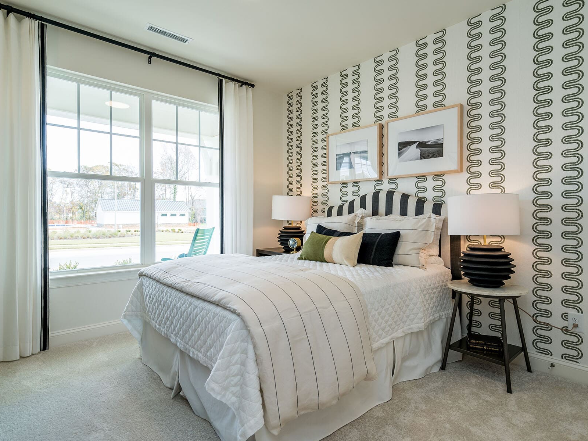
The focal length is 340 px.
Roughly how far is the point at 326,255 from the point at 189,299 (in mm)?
1231

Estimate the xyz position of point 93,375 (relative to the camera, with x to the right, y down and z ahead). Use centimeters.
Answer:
(-136, 105, 233)

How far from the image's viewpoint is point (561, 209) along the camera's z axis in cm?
226

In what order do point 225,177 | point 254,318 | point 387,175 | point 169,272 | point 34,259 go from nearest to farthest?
point 254,318
point 169,272
point 34,259
point 387,175
point 225,177

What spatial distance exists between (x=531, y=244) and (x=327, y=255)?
1.50m

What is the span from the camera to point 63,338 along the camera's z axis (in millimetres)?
2933

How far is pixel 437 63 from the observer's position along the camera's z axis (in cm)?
293

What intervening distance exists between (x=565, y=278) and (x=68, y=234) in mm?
3973

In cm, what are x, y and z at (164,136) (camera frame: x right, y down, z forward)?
(-138, -90, 364)

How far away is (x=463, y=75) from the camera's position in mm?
2771

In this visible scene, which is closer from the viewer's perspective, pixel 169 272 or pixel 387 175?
pixel 169 272

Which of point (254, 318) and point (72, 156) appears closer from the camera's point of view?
point (254, 318)

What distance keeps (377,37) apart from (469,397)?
9.65 ft

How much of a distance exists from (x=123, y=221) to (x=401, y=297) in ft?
8.94

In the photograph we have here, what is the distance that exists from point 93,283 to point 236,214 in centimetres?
158

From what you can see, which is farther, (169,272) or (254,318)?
(169,272)

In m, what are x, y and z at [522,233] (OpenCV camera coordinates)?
(1.69, 0.09, 2.45)

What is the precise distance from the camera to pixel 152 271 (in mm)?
2361

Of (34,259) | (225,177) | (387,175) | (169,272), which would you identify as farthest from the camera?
(225,177)

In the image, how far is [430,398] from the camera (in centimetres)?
197

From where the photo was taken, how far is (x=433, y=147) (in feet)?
9.58

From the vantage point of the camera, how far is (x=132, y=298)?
2466mm

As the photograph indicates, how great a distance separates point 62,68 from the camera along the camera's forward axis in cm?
296
